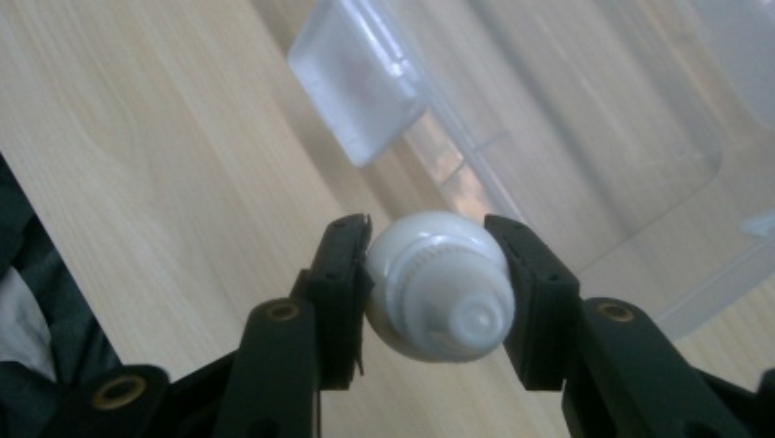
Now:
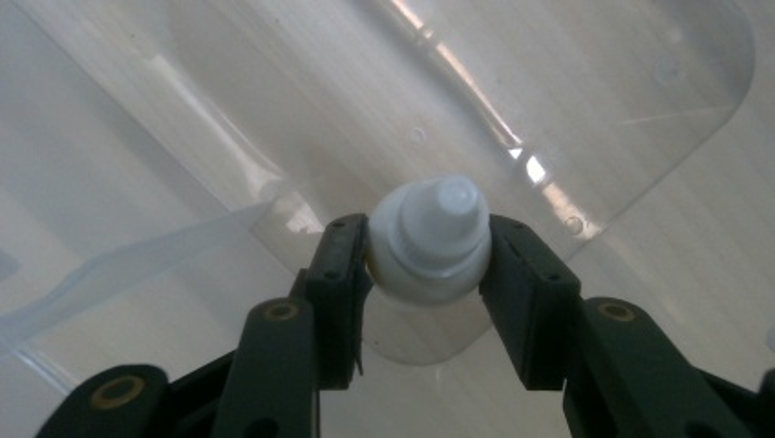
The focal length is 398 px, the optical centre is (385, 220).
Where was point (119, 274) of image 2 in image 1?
[346, 192]
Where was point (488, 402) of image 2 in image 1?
hidden
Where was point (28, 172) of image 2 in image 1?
[315, 119]
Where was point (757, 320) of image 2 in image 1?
[727, 310]
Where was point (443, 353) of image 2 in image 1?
hidden
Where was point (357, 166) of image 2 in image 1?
[508, 161]
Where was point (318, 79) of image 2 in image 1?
[497, 110]
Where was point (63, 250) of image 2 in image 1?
[316, 169]
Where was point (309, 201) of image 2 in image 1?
[476, 174]
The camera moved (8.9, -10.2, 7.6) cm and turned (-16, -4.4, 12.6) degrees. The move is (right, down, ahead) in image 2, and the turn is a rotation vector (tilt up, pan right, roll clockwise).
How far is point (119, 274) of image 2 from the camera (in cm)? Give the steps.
Match in image 1: (346, 192)
Lens distortion: small
Corrected for the turn = (346, 192) rotated by (16, 4.4, -12.6) degrees = (357, 83)
Disparity in x = 357 - 119 = 238 px
Pixels from centre = 357 - 385 = -28 px
Depth = (focal length · move right - pixels from centre · move ahead) / disparity = (398 · 8.9 - (-28) · 7.6) / 238 = (3542.2 - (-212.8)) / 238 = 3755 / 238 = 15.8 cm
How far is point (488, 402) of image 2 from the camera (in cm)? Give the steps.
Match in image 1: hidden, so can't triangulate
Estimated depth ≈ 16.7 cm
